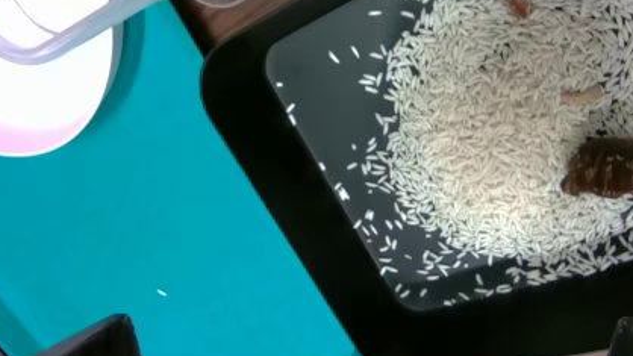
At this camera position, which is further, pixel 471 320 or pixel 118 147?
pixel 118 147

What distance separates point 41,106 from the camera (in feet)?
0.950

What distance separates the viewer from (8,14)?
0.272 meters

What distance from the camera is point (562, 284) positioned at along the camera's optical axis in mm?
236

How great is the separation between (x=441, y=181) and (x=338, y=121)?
0.057 meters

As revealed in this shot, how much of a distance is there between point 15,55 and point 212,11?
0.122 metres

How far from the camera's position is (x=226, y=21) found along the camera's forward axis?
238mm

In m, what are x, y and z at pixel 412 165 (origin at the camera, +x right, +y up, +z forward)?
(0.047, 0.006, 0.234)

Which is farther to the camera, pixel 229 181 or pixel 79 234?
pixel 79 234

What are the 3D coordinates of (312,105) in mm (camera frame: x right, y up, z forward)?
(-1, 35, 239)

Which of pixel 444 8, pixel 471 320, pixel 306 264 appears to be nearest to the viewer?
pixel 444 8

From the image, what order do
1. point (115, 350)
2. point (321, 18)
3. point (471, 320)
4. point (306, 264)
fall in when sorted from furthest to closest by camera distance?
point (471, 320) > point (306, 264) > point (321, 18) > point (115, 350)

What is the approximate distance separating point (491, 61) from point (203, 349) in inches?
10.80

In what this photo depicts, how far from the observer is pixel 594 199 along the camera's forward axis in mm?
208

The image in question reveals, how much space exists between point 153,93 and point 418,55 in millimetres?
143

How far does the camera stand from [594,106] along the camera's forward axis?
0.626 ft

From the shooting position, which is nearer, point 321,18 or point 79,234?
point 321,18

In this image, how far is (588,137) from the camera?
0.197 m

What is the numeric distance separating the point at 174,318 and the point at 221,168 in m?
0.132

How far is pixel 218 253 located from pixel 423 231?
0.419 ft

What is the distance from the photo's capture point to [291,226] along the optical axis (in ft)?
0.781

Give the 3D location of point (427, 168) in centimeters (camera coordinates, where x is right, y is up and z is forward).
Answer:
(5.4, 0.4, 23.1)

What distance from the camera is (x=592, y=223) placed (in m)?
0.215
